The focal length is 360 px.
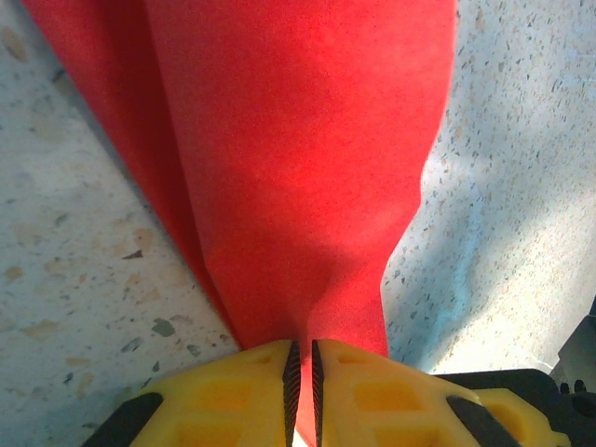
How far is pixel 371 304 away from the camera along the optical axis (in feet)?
0.365

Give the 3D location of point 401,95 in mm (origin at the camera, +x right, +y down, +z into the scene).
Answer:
(27, -33, 93)

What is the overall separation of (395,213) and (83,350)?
0.083 metres

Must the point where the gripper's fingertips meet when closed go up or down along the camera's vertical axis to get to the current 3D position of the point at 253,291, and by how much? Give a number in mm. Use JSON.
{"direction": "up", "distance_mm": 19}

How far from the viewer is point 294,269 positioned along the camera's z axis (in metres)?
0.086

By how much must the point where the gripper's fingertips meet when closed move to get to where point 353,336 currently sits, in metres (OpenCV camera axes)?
(0.015, 0.000, 0.016)

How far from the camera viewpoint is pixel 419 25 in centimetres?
9.0

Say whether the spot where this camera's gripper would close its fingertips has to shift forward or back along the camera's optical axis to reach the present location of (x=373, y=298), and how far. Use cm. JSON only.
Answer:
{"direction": "forward", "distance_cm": 1.8}

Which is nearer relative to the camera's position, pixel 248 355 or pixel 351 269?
pixel 248 355

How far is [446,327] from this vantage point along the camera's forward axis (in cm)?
16.0

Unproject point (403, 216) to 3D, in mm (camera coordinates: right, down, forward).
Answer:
(32, -2, 110)

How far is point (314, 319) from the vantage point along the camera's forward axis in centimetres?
9.6

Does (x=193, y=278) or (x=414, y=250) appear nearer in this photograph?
(x=193, y=278)

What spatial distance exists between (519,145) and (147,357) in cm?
16.7

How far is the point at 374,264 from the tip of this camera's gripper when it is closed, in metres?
0.033

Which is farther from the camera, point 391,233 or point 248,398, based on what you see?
point 391,233

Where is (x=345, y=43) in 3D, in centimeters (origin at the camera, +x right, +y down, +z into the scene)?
(1.0, -3.9, 7.8)

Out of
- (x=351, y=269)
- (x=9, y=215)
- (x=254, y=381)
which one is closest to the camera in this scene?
(x=9, y=215)

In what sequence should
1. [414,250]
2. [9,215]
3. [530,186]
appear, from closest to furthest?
[9,215] → [414,250] → [530,186]

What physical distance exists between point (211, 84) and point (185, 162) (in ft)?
0.046

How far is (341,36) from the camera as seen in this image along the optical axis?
0.251ft

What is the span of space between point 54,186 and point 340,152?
58mm

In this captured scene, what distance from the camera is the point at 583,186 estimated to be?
10.34 inches

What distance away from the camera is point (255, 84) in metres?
0.067

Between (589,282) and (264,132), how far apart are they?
49.4 centimetres

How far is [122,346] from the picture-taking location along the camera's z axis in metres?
0.063

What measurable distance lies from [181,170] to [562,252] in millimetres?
315
